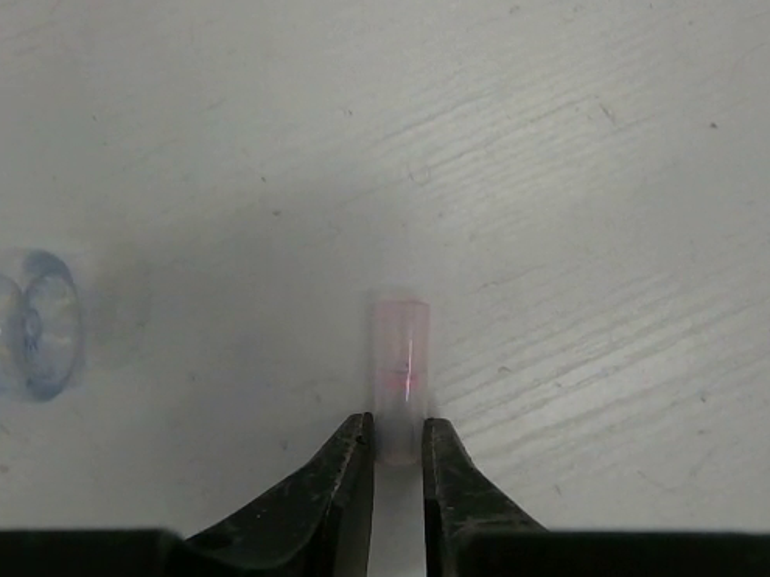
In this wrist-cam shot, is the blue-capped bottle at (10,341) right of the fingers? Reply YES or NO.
NO
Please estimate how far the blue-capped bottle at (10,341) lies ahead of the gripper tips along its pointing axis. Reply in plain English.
The forward distance from the fingertips along the gripper's pointing direction to the blue-capped bottle at (10,341) is 0.9 centimeters.
